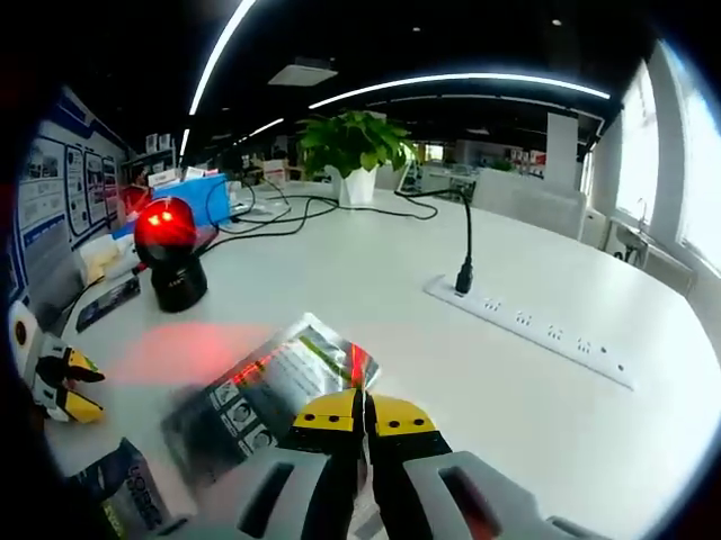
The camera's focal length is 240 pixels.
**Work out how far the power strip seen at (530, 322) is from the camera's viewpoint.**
It's about 22.3cm away.

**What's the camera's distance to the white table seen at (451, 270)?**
Roughly 33.0cm.

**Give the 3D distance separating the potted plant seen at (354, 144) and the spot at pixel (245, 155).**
560.7cm or so.

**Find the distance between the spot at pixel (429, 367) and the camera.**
17.9cm, roughly.

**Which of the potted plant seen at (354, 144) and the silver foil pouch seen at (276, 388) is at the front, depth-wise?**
The silver foil pouch is closer to the camera.

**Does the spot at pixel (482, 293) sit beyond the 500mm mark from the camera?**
Nope.

